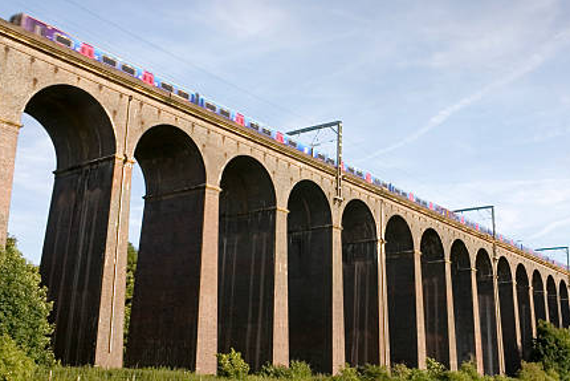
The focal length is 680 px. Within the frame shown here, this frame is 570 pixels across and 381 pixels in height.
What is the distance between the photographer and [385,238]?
56.8 m

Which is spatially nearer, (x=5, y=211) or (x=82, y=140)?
(x=5, y=211)

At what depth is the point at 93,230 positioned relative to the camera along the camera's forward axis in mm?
31951

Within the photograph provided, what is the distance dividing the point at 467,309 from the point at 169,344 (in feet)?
126

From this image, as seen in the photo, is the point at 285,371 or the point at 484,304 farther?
the point at 484,304

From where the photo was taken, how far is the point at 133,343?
1460 inches

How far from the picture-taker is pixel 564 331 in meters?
74.9

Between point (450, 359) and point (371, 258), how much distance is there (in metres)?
13.2

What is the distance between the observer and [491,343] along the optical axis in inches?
2681

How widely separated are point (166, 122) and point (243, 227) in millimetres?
10689

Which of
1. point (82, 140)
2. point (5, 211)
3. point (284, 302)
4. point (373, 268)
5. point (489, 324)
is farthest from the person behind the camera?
point (489, 324)

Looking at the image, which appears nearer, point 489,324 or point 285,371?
point 285,371

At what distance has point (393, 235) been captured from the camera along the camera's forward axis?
57856mm

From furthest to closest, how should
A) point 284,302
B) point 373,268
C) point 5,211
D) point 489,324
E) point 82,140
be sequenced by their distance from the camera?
1. point 489,324
2. point 373,268
3. point 284,302
4. point 82,140
5. point 5,211

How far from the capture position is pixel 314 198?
4726cm

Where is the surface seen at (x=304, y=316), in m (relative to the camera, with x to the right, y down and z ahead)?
(1.33, 8.61, 46.71)

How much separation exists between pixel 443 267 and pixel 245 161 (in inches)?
1075

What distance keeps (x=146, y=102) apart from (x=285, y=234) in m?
12.7

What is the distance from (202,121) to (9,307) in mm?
15136

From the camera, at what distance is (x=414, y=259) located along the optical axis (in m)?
55.9

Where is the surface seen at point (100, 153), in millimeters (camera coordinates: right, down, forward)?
(-8869, -1793, 32869)

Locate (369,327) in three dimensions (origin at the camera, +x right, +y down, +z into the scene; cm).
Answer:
(630, 1018, 5073)

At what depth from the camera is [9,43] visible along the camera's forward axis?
1133 inches
